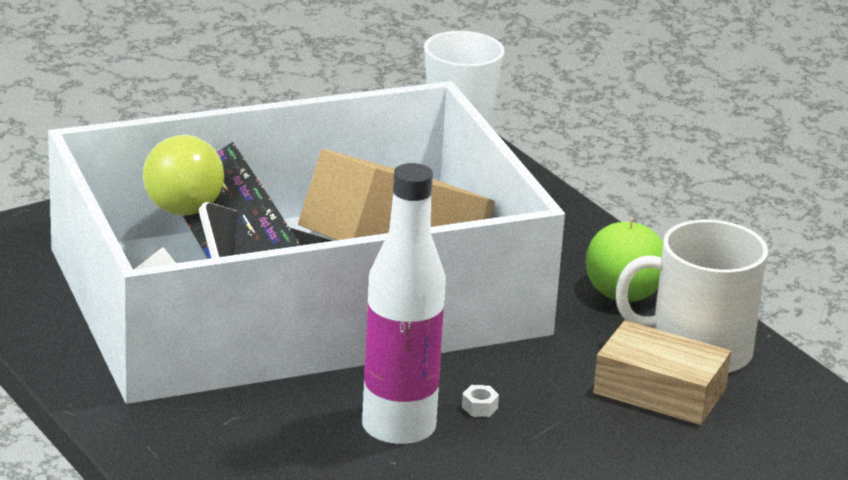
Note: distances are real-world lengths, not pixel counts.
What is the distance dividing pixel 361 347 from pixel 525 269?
0.155 meters

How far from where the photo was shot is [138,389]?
197.0 cm

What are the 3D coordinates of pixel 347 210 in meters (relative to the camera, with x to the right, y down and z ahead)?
(-0.065, -0.025, 2.047)

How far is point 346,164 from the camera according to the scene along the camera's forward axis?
205.6 cm

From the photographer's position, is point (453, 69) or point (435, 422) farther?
point (453, 69)

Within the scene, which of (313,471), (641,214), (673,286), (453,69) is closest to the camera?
(313,471)

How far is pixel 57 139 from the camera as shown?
2.108 meters

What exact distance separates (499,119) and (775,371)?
2174mm

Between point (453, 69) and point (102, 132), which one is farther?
point (453, 69)

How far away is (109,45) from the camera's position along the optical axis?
4.385 meters

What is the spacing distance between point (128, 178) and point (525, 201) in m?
0.359

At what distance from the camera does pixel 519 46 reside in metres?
4.473

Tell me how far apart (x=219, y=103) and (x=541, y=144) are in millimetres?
565

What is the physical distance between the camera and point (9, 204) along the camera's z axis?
3.860 metres

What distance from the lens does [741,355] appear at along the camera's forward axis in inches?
81.12

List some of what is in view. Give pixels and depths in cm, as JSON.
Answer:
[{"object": "mug", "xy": [705, 286], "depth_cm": 201.6}, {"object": "block", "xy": [662, 372], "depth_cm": 198.6}]

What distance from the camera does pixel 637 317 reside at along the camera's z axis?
6.804ft

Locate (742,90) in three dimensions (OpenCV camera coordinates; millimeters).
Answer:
(573, -269, 4361)
